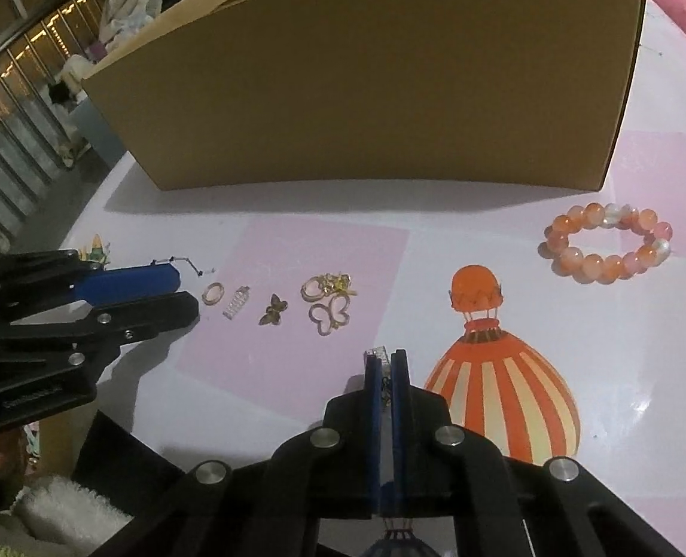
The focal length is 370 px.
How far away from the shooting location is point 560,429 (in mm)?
102

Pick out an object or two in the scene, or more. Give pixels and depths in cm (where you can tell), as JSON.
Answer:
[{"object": "orange bead bracelet", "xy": [608, 241]}, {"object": "striped balloon", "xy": [497, 389], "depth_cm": 11.7}, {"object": "matching silver rectangular earring", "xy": [378, 352]}]

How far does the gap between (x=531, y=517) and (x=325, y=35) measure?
0.164 meters

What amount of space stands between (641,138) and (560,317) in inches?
5.19

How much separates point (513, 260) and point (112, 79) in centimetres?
23.2

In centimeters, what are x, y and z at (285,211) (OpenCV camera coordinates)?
(-3.2, -3.6, 19.7)

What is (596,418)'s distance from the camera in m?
0.098

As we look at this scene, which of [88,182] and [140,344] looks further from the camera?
[88,182]

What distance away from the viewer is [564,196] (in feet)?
0.488

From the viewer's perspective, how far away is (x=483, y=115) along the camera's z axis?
133 millimetres

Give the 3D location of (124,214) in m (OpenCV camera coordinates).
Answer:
(-0.179, -0.050, 0.259)

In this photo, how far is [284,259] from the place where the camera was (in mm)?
179

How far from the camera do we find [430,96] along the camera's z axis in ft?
0.436

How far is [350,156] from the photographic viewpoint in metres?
0.178

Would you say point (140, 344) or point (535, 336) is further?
point (140, 344)

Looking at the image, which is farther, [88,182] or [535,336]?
[88,182]

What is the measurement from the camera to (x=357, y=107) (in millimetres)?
148

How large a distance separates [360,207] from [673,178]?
0.171 meters
